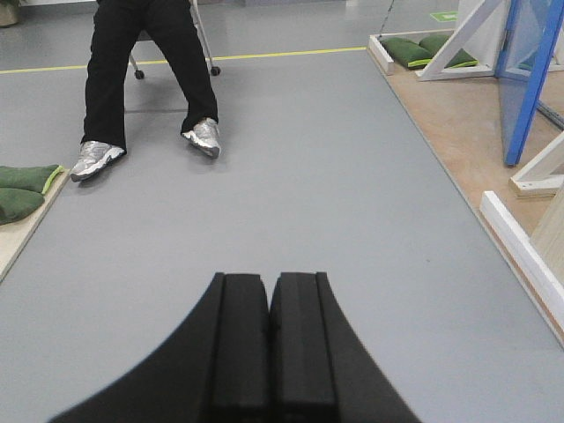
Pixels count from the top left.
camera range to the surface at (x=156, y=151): 2.0 meters
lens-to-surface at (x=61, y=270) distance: 1.4 meters
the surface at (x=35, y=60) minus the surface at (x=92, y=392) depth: 2.3 meters
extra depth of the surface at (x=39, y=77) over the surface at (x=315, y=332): 2.8 meters
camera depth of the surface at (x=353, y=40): 3.1 meters
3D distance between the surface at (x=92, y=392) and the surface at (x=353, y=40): 2.8 meters
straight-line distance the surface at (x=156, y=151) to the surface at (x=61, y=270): 0.8 meters
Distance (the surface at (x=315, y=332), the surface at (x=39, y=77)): 3.3 meters
